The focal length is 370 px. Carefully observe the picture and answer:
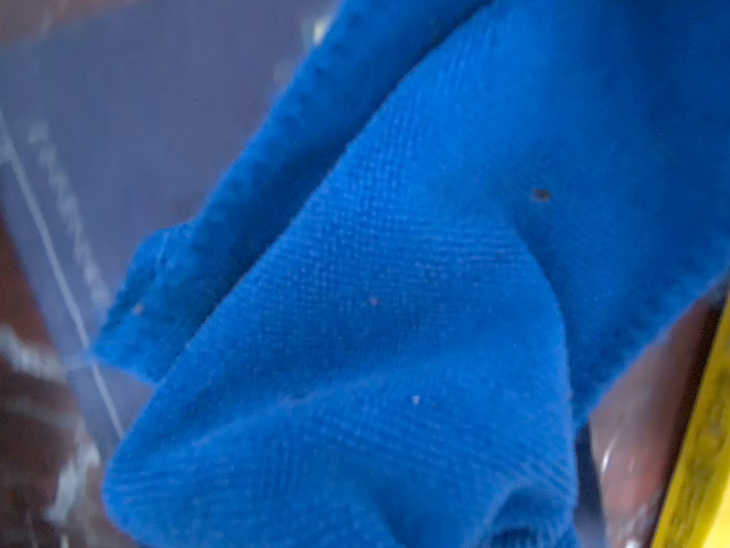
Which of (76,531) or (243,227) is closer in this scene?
(243,227)

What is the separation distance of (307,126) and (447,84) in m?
0.028

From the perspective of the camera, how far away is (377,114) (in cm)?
7.3

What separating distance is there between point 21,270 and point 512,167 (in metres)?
0.125

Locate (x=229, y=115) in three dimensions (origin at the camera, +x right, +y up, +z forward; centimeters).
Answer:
(-3.1, 3.4, 9.2)

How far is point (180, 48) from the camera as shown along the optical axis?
9.2 centimetres

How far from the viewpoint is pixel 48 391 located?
11.6 cm

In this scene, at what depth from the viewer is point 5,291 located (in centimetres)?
11.2

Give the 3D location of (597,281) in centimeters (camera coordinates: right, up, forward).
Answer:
(4.7, -0.1, 6.9)

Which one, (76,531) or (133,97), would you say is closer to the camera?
(133,97)

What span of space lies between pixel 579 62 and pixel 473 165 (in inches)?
1.00

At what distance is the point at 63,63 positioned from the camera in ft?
0.321

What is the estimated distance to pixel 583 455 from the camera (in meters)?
0.089

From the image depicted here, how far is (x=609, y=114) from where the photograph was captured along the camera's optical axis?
64 millimetres

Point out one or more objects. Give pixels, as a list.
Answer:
- cloth (381, 302)

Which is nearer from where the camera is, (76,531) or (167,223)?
(167,223)

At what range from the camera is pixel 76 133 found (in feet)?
0.328

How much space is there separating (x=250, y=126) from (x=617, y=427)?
0.115m
